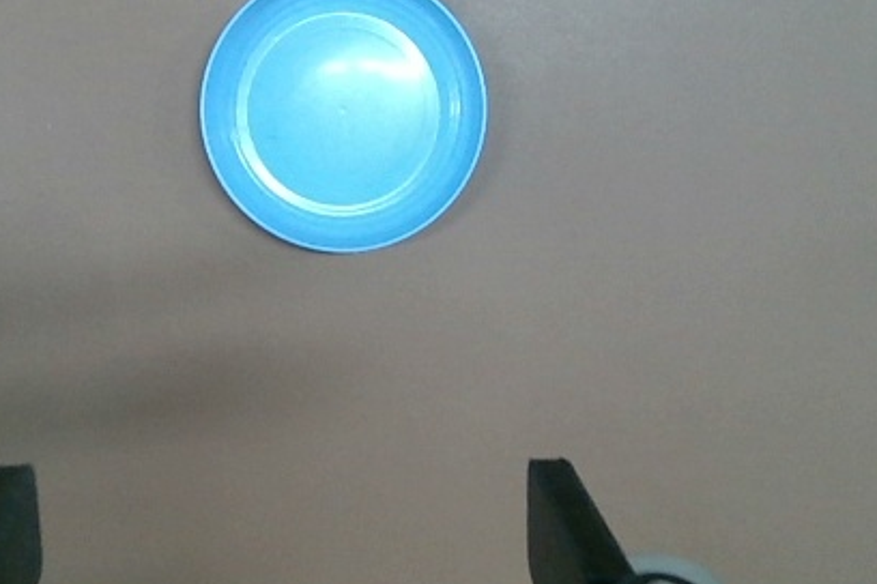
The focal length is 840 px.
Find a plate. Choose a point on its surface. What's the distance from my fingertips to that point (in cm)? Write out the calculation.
Where the fingertips would meet: pixel (283, 475), depth ≈ 16.4 cm
Plate: pixel (344, 84), depth ≈ 58.9 cm
Forward = object depth - fingertip depth = 58.9 - 16.4 = 42.5 cm
Right of the fingertips ≈ 1.6 cm
Down from the fingertips ≈ -12.2 cm
Distance = √(forward² + right² + down²) = √(42.5² + 1.6² + (-12.2)²) = 44.2 cm
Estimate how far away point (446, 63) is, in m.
0.58
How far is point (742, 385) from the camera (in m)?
0.61
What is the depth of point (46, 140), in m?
0.60
